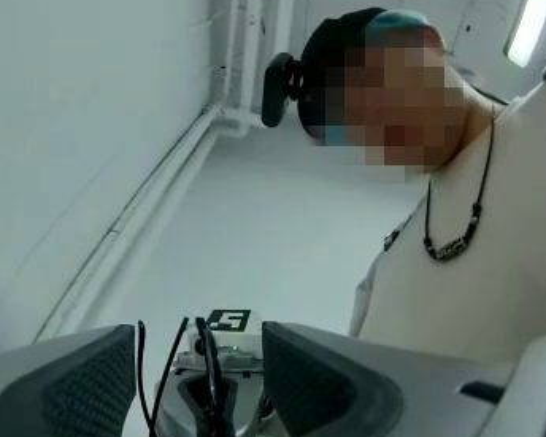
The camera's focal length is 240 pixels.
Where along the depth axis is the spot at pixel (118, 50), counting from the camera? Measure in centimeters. The camera is 59.8 cm from the spot at pixel (118, 50).
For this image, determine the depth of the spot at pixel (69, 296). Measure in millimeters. It's roughly 605 mm from the lens.
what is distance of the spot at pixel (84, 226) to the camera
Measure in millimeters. Approximately 662 mm.
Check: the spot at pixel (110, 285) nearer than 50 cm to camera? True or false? False.
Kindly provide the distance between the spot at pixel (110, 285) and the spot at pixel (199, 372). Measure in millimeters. Looks like 847 mm.
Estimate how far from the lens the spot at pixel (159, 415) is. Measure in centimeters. Close to 12.4 cm.
